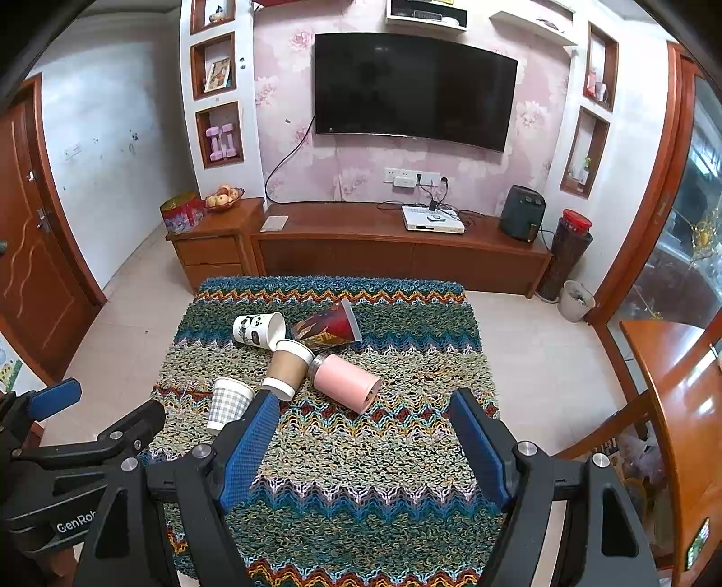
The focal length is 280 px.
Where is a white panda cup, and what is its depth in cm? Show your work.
Position in the image: (261, 331)
Edge pixels: (259, 314), (259, 347)
Size in the image = 347 − 314 = 33 px
True size ≈ 5.9 cm
Depth = focal length × true size / size in the image = 280 × 5.9 / 33 = 50.1 cm
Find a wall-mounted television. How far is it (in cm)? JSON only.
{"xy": [377, 82], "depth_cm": 103.4}
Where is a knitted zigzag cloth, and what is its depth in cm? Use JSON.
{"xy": [374, 498], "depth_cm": 33.8}
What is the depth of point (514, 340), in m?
1.383
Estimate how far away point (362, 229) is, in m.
1.390
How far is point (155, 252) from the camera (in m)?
1.882
